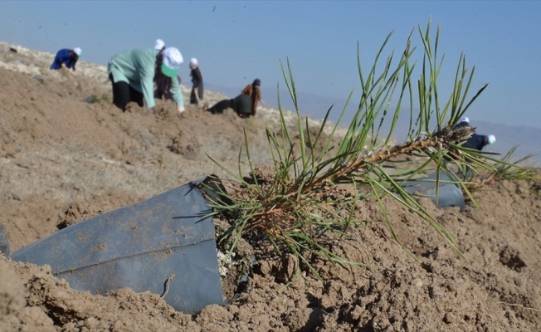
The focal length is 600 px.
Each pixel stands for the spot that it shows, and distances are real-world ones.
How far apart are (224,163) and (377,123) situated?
192 inches

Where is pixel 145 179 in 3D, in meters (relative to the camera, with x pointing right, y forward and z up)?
(-1.04, 4.96, -0.11)

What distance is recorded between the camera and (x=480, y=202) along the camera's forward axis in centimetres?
418

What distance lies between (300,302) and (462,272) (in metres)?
0.81

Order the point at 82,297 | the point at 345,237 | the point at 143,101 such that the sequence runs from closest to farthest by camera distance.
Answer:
the point at 82,297 → the point at 345,237 → the point at 143,101

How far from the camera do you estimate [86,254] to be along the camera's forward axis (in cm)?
198

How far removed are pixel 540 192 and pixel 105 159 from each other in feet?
12.7

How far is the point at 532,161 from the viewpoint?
190 inches

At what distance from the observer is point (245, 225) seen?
2279mm

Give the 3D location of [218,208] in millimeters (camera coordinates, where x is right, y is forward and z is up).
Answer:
(-204, 2352, -168)

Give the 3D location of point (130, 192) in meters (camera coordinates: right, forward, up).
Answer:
(-0.98, 4.18, -0.19)

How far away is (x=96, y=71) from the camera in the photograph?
26.1 meters

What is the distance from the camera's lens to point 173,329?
1623 mm

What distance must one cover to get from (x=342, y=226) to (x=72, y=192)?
2.32 meters

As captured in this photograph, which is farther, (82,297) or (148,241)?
(148,241)

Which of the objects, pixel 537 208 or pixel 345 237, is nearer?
pixel 345 237

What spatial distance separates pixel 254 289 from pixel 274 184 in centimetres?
38

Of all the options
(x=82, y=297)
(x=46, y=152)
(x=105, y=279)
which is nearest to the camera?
(x=82, y=297)

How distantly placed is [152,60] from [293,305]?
6535mm

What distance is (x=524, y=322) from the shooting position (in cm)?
210

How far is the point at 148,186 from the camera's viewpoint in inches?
186

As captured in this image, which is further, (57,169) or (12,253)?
(57,169)

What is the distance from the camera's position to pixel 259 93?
13.1 meters
